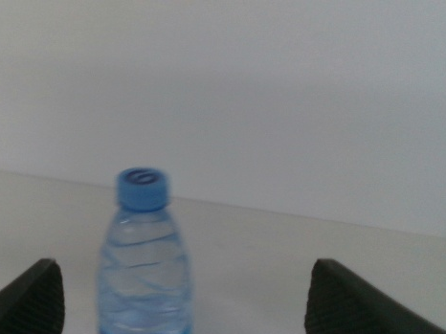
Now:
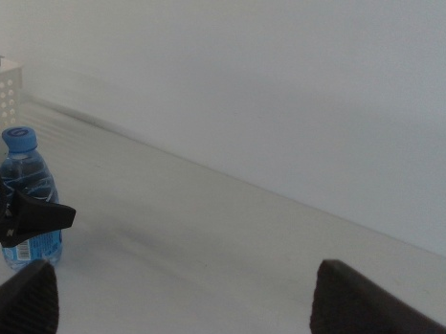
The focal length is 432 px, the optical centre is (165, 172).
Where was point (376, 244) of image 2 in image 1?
[198, 214]
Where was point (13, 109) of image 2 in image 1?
out of view
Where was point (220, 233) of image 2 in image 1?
[21, 238]
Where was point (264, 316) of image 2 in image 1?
[72, 322]
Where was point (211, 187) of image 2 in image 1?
[13, 190]
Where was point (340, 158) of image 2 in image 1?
[146, 130]
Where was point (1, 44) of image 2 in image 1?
out of view
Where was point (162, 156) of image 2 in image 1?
out of view
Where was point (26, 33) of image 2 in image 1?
out of view
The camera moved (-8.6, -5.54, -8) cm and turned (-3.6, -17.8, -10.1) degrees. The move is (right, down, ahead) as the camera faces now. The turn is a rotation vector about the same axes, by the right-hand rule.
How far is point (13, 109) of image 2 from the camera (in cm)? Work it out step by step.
Same point in image 1: out of view, so can't triangulate
Depth by eye ~ 69.0 cm
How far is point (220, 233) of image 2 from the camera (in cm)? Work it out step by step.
Same point in image 1: (21, 238)
Lens distortion: small
Corrected for the turn = (21, 238) rotated by (3.6, 17.8, 10.1) degrees = (154, 194)
Disparity in x = 154 - 220 = -66 px
Pixels from centre = 154 - 165 = -11 px
Depth = (focal length * move right - pixels from centre * move ahead) / disparity = (432 * (-8.6) - (-11) * (-8)) / (-66) = (-3715.2 - 88) / (-66) = -3803.2 / (-66) = 57.6 cm
